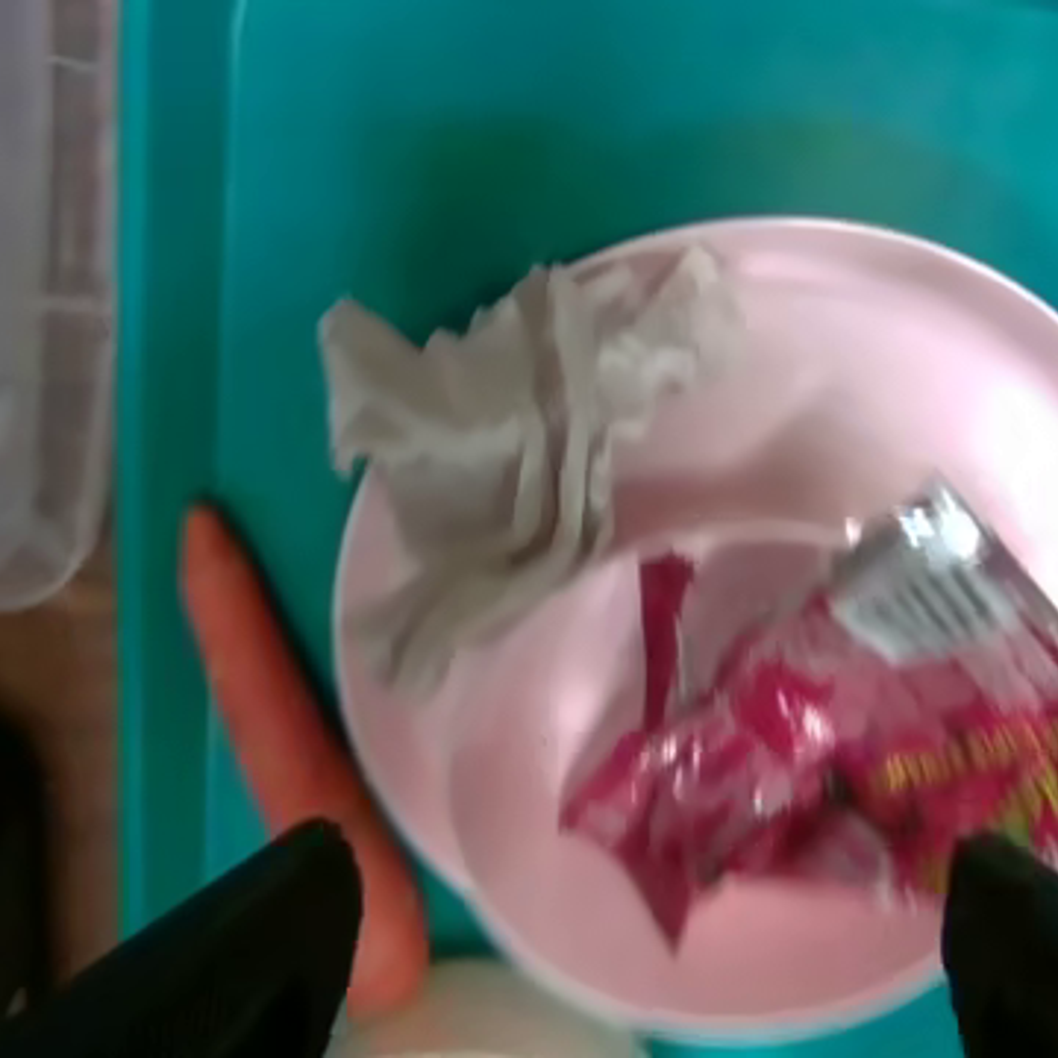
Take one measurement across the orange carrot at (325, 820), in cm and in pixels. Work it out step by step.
True size ≈ 12.9 cm
Edge pixels: (190, 513), (404, 1000)
Size in pixels = sqrt((404 - 190)^2 + (1000 - 513)^2) = 532 px
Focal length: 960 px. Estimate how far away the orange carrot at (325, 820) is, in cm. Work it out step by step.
Depth = focal length * true size / size in pixels = 960 * 12.9 / 532 = 23.3 cm
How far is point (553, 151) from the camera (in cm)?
19.4
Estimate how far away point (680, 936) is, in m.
0.20
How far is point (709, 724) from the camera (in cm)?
20.2
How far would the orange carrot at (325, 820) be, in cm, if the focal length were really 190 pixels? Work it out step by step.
Depth = focal length * true size / size in pixels = 190 * 12.9 / 532 = 4.6 cm
